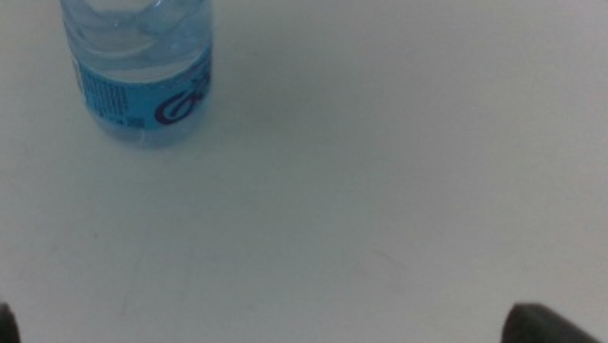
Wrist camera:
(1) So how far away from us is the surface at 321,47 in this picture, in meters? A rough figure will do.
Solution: 0.44 m
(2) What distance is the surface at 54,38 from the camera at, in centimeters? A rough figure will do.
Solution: 42 cm
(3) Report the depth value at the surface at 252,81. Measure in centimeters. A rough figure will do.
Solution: 42 cm
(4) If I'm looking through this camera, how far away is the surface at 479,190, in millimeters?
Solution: 407 mm
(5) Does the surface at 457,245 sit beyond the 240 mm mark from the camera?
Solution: Yes
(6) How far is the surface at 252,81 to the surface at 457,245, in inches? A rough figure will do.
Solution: 5 in
